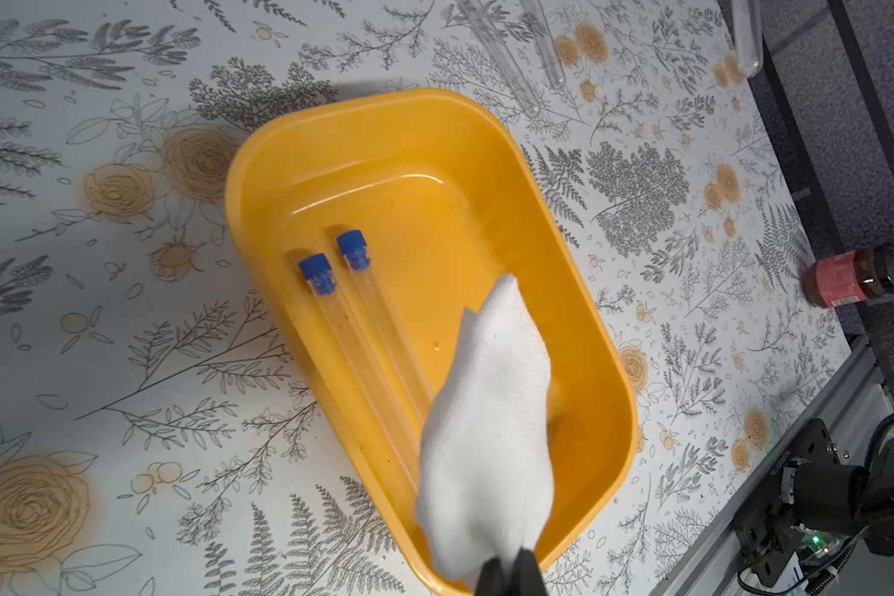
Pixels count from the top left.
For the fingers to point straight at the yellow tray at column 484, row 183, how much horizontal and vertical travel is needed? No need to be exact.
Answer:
Left 13 millimeters / up 50 millimeters
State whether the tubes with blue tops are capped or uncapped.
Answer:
Capped
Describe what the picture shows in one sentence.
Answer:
A gripper holds a white cloth over a yellow tray containing two clear tubes with blue caps, on a table covered in a floral print, with more clear tubes and a small brown bottle nearby.
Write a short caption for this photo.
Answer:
Gripper holding white cloth over yellow tray
